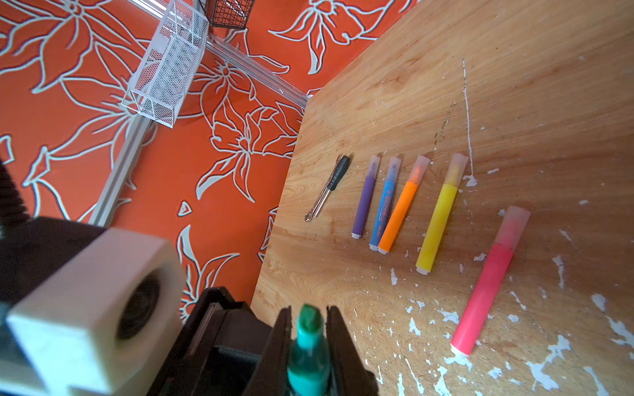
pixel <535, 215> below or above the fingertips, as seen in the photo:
above
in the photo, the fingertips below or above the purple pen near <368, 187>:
below
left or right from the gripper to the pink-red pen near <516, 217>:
right
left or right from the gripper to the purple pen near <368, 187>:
right
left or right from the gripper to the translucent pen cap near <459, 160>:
right
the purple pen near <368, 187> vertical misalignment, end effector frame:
2.9 inches down
